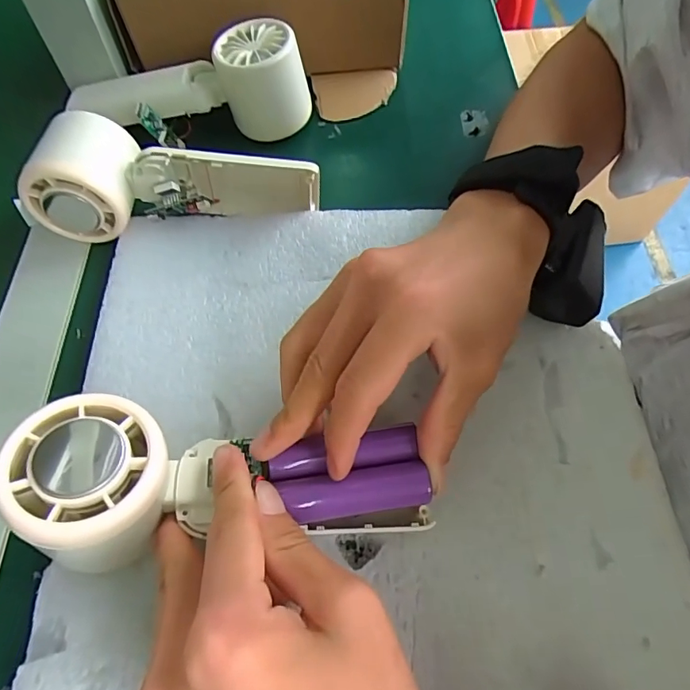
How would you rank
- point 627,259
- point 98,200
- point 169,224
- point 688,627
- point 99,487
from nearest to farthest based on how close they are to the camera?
1. point 99,487
2. point 688,627
3. point 98,200
4. point 169,224
5. point 627,259

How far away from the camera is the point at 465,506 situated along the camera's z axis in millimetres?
222

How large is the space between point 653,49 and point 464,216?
0.138 m

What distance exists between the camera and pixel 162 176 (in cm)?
28.0

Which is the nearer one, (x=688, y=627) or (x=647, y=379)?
(x=688, y=627)

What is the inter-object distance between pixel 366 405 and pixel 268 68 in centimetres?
23.4

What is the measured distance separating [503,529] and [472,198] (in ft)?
0.512

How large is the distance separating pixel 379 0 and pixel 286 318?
25.9 centimetres

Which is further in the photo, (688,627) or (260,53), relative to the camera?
(260,53)

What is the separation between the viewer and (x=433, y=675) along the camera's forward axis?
0.193 metres

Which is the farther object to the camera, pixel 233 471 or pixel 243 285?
pixel 243 285

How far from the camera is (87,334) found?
0.886ft

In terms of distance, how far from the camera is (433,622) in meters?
0.201

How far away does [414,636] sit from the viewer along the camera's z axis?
0.199m

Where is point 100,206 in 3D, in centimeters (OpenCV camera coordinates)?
(-13.8, -7.8, 27.3)

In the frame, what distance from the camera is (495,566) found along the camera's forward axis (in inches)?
8.25

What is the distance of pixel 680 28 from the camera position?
24.2 centimetres

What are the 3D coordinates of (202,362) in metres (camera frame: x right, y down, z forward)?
(-0.075, 0.009, 0.255)

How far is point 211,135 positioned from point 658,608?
0.372 meters

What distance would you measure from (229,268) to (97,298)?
0.078 m

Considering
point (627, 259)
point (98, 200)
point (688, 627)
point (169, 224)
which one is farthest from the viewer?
point (627, 259)

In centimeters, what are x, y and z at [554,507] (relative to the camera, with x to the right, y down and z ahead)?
(9.6, 7.4, 22.0)

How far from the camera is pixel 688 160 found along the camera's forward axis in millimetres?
276
